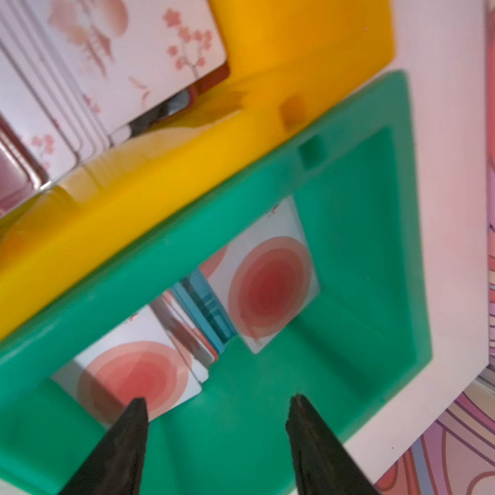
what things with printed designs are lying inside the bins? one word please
cards

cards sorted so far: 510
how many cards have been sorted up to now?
510 cards

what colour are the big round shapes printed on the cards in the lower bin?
the round shapes are red, with paler reddish rings around them.

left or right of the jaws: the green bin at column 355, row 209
Right.

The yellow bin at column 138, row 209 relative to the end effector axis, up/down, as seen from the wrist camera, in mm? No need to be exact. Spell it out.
Up sixty-eight millimetres.

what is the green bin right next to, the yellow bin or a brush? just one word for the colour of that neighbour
yellow

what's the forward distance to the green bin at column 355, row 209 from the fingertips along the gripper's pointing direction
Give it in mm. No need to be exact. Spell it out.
Thirty-nine millimetres.

